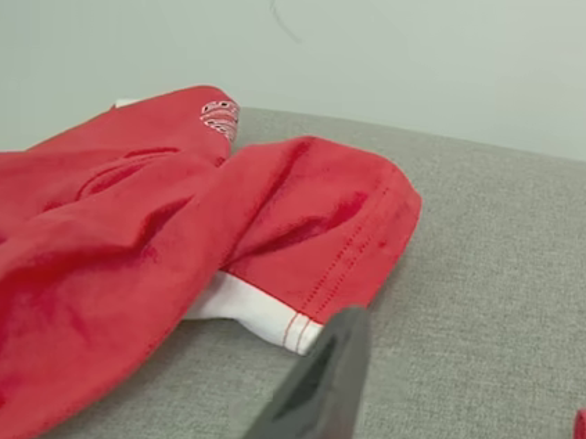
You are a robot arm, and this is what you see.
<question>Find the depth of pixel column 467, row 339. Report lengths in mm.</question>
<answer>About 239 mm.</answer>
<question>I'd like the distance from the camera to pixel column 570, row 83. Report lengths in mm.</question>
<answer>I'd say 539 mm.</answer>
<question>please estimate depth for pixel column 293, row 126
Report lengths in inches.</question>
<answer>Maybe 18.2 in.</answer>
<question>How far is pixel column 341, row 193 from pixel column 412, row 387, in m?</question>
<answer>~0.081 m</answer>
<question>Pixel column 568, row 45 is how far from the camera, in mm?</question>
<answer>I'd say 526 mm.</answer>
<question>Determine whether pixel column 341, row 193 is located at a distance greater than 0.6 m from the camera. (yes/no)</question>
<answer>no</answer>
